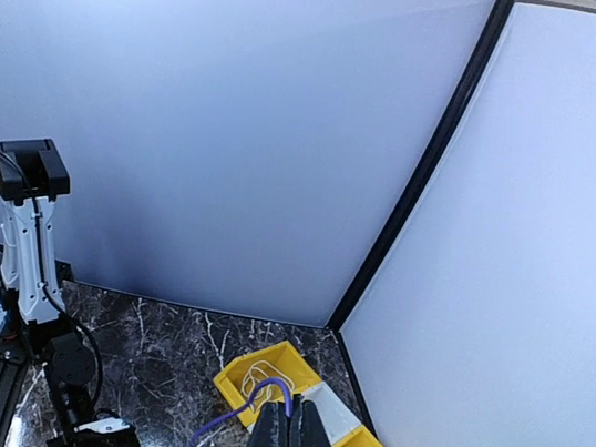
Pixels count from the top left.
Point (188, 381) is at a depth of 68.9 cm.
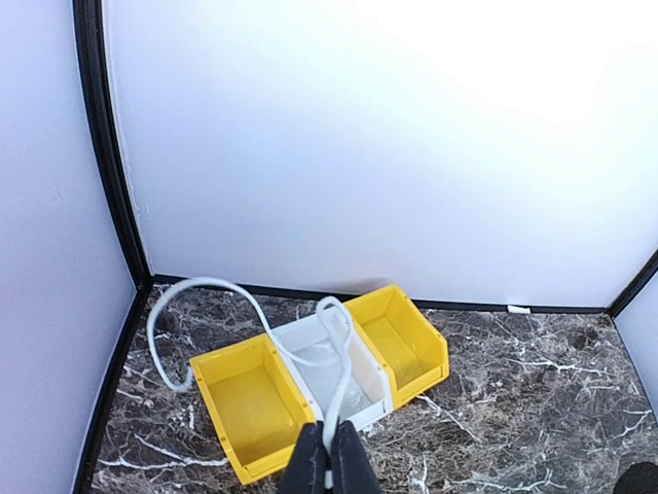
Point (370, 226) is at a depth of 58.1 cm.
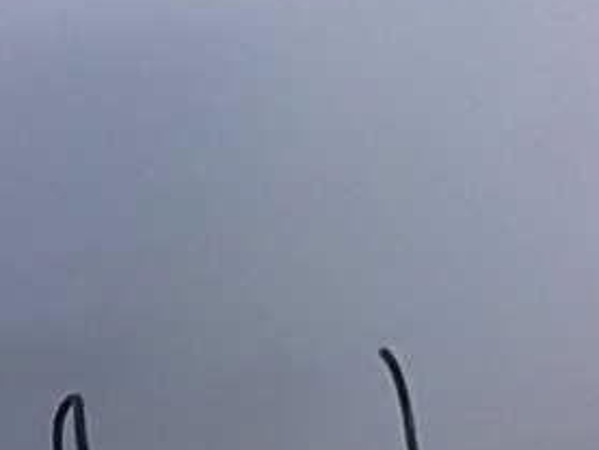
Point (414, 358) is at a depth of 39.6 cm.
